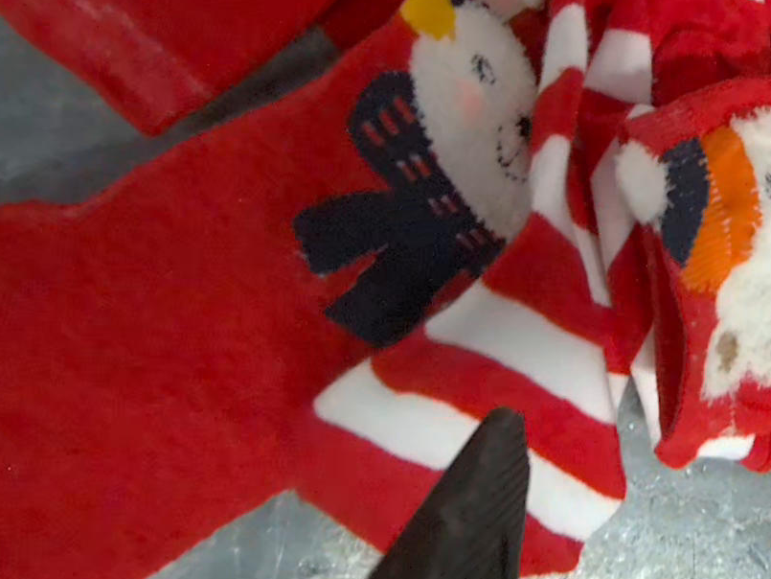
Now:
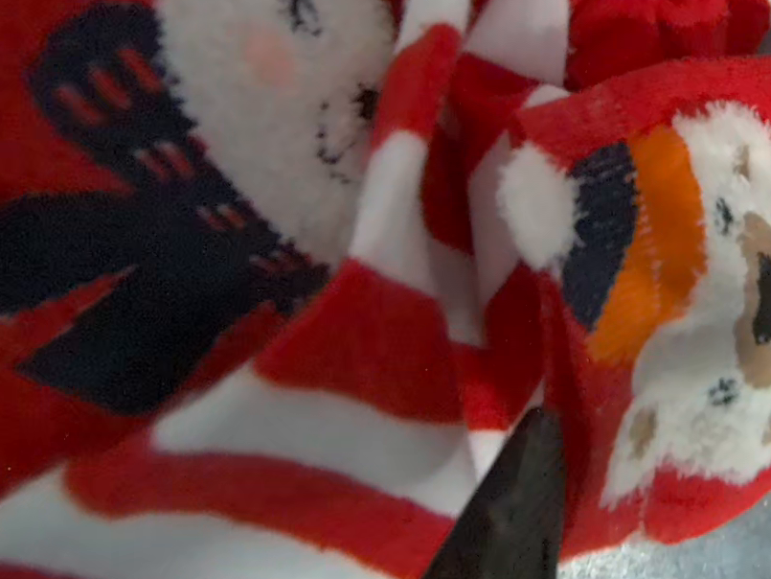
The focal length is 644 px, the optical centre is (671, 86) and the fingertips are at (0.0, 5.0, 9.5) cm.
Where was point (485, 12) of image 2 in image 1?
[595, 59]
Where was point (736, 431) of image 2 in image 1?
out of view
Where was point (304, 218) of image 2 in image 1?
[491, 204]
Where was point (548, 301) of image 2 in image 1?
[652, 247]
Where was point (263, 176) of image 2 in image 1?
[468, 176]
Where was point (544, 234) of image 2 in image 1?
[647, 200]
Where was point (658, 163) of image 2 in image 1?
[721, 151]
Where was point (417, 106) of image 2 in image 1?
[561, 120]
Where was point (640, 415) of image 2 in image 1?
[725, 337]
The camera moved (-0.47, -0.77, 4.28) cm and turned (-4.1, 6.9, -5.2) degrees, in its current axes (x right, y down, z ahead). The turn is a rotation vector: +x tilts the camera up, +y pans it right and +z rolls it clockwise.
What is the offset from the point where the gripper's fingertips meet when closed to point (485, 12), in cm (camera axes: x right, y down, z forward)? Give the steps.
In image 1: (595, 59)
Lens distortion: small
Without the rotation = (595, 59) rotated by (4.1, -6.9, 5.2) degrees = (519, 1)
Shift in x = 519 - 485 = 34 px
Pixels from centre = 519 - 671 = -152 px
Depth = (focal length * move right - pixels from centre * move ahead) / shift = (644 * (-0.47) - (-152) * 4.28) / 34 = (-302.68 - (-650.56)) / 34 = 347.88 / 34 = 10.2 cm
Right of the camera = (x - centre x) * depth / focal length = (485 - 671) * 10.2 / 644 = -2.9 cm
Down from the camera = (y - centre y) * depth / focal length = (12 - 86) * 10.2 / 644 = -1.2 cm
From the fingertips = (right, down, depth) - fingertips = (-2.9, -1.2, 10.2) - (0.0, 5.0, 9.5) = (-2.9, -6.2, 0.7) cm
Between the fingers? no
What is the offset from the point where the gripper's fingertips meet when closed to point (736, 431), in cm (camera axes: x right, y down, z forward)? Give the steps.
In image 1: out of view, so can't triangulate
Estimated depth ≈ 10.6 cm
Right of the camera ≈ 1.1 cm
Down from the camera ≈ 5.3 cm
From the fingertips = (right, down, depth) - fingertips = (1.1, 5.3, 10.6) - (0.0, 5.0, 9.5) = (1.1, 0.3, 1.1) cm
Between the fingers? maybe
